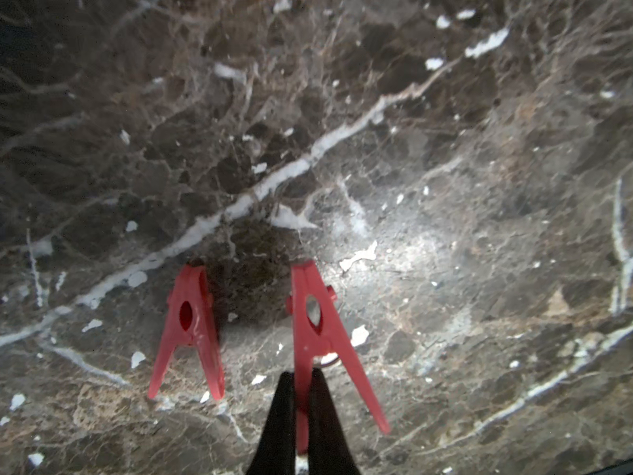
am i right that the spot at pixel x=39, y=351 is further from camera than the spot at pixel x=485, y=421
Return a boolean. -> false
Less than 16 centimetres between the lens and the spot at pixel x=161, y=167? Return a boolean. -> true
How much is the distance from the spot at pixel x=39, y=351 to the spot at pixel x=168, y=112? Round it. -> 11 centimetres
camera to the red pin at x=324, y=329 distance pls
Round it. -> 8 centimetres
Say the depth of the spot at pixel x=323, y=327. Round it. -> 8 centimetres
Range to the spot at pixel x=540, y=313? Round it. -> 15 centimetres
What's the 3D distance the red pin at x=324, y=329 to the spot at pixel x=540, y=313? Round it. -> 13 centimetres
